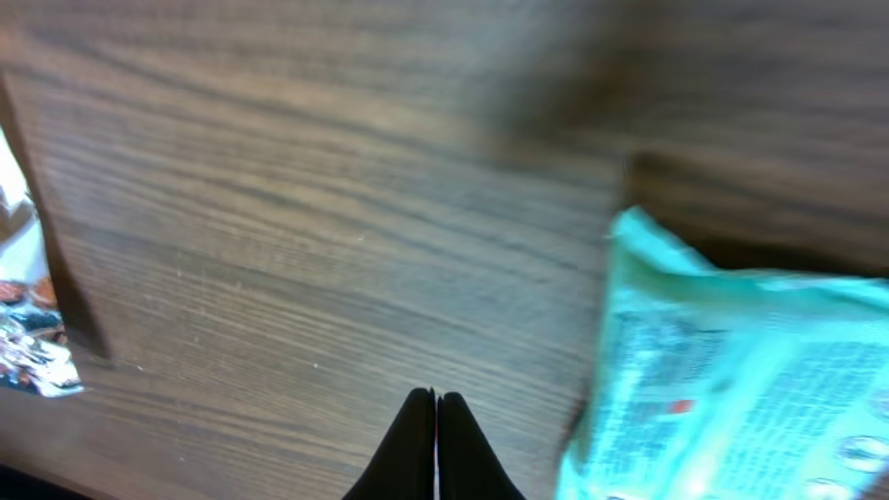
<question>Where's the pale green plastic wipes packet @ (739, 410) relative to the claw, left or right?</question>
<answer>right</answer>
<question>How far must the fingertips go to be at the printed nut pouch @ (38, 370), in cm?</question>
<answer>22.3 centimetres</answer>
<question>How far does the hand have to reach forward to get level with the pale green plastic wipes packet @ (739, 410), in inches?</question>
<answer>0.9 inches</answer>
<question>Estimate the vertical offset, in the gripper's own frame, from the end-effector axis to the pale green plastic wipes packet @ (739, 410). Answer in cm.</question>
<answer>down 2.1 centimetres</answer>
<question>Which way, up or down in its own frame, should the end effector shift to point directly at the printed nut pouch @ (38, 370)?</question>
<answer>down</answer>
